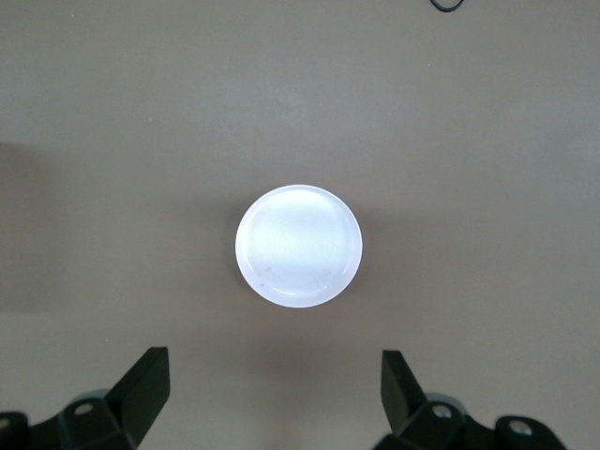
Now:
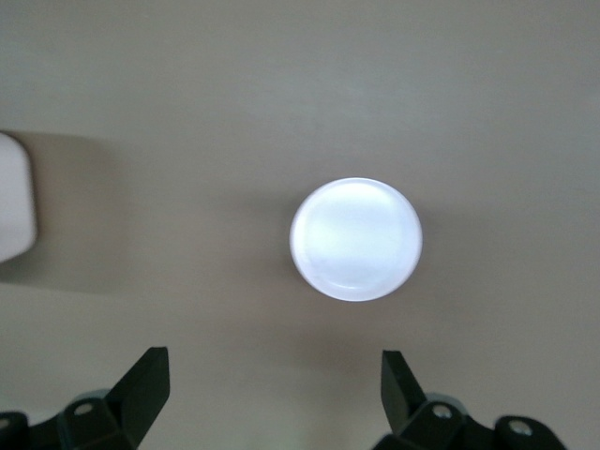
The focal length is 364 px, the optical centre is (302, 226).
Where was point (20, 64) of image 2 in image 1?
out of view
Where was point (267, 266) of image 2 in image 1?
[211, 276]
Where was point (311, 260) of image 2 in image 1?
[256, 268]
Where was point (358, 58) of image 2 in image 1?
[297, 67]
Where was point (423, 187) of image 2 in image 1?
[363, 194]
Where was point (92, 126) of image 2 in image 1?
[16, 131]
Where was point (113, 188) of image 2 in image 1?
[42, 198]
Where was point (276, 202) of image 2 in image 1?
[218, 211]
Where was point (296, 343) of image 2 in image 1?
[243, 353]
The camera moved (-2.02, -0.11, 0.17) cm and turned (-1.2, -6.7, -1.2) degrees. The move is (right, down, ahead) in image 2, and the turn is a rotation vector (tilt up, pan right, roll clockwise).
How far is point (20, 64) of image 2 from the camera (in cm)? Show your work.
In image 1: out of view, so can't triangulate
Depth by eye ≈ 54.4 cm
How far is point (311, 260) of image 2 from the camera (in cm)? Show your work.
In image 1: (256, 268)
Lens distortion: small
With the camera's turn undone = (256, 268) rotated by (1.2, 6.7, 1.2) degrees = (298, 259)
Shift in x = 298 - 311 = -13 px
Pixels from centre = 298 - 302 = -4 px
Depth = (focal length · move right - pixels from centre · move ahead) / shift = (364 · (-2.02) - (-4) · 0.17) / (-13) = (-735.28 - (-0.68)) / (-13) = -734.6 / (-13) = 56.5 cm
